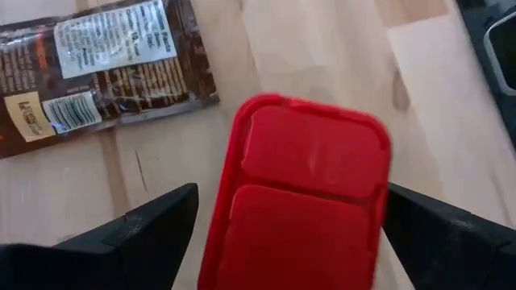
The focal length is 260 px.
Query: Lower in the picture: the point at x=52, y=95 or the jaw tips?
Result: The jaw tips.
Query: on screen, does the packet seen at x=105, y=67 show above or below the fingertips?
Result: Above.
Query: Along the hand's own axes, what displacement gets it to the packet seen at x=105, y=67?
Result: 9.7 cm left, 4.8 cm up, 5.4 cm forward.
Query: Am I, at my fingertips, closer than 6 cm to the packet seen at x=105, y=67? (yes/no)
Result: No.
